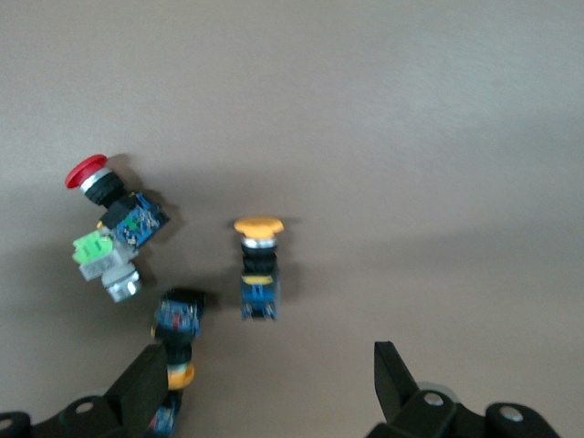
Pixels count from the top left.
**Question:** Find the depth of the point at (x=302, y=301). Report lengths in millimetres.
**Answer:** Around 320 millimeters.

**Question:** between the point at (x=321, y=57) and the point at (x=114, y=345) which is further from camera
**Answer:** The point at (x=114, y=345).

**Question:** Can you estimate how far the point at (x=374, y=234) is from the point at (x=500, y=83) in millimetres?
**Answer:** Around 153 millimeters.

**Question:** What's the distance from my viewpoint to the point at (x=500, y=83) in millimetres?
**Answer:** Around 273 millimeters.

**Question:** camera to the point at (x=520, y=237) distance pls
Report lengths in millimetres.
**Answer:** Around 298 millimeters.

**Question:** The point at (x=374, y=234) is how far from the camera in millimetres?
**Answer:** Around 303 millimeters.

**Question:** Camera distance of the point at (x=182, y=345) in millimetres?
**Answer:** Around 307 millimeters.

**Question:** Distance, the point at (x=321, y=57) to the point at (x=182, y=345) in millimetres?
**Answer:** Around 267 millimeters.

